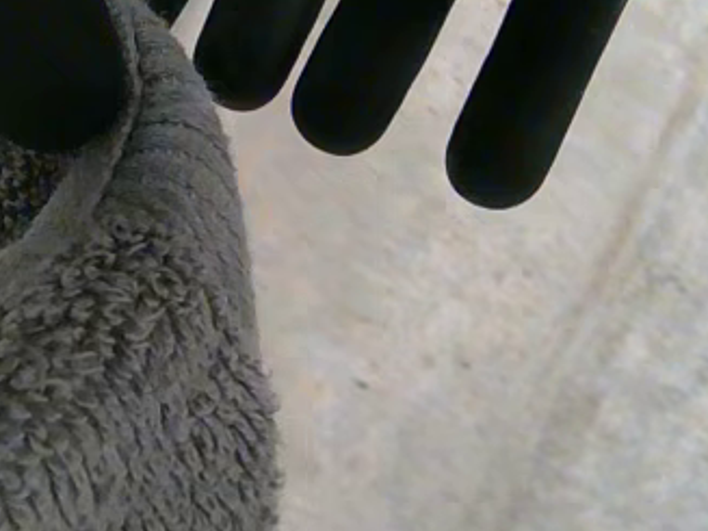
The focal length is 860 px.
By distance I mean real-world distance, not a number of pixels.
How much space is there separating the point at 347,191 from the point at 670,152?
0.29 meters

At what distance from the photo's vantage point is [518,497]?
28.18 inches

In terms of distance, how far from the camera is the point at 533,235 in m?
0.78

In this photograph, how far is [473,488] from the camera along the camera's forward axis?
0.73 m

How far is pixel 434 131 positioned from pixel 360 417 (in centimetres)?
28.0

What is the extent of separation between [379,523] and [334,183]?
315 millimetres

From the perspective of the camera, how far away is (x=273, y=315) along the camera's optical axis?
0.82 meters

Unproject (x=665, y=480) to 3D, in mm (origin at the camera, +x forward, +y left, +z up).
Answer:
(692, -229, -157)

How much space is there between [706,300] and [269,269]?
14.88 inches

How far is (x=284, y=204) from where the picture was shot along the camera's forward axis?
856 millimetres

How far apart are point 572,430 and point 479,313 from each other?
0.12m

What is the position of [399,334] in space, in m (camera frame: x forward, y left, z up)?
(0.785, -0.038, -0.060)

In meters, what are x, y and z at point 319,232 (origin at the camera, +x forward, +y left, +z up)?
(0.836, 0.035, 0.032)

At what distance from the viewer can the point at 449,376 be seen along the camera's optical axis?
762 mm

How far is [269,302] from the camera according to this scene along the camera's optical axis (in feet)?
2.72

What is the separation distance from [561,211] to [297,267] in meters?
0.25

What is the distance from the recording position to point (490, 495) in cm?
72.2

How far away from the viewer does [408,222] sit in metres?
0.82
